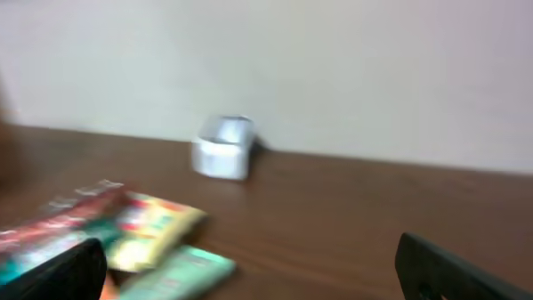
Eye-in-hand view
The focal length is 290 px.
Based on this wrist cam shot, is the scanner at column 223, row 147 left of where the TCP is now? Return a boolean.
True
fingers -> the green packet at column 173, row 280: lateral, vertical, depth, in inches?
2.7 inches to the left, 5.7 inches down, 5.0 inches forward.
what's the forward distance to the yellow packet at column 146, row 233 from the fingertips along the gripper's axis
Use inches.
Roughly 7.7 inches.
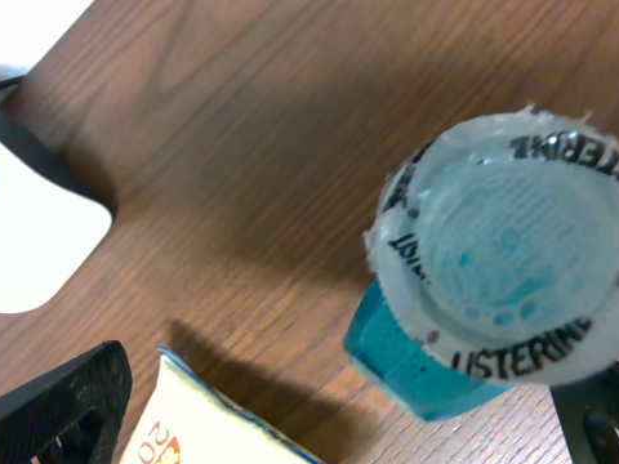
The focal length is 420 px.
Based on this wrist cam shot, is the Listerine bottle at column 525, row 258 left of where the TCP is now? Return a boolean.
False
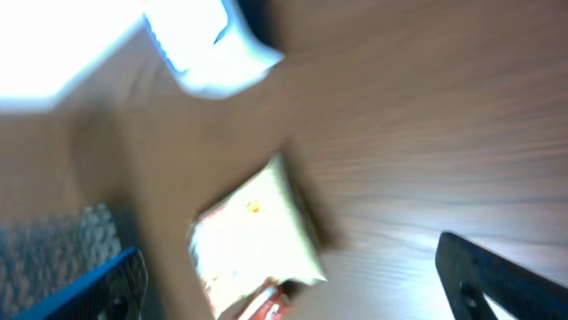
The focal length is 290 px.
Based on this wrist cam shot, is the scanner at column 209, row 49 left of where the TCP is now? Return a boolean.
True
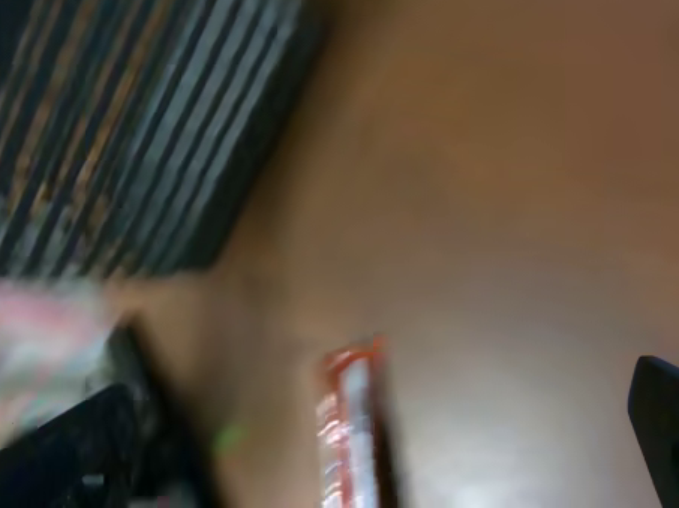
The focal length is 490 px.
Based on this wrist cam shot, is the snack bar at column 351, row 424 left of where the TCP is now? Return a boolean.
True
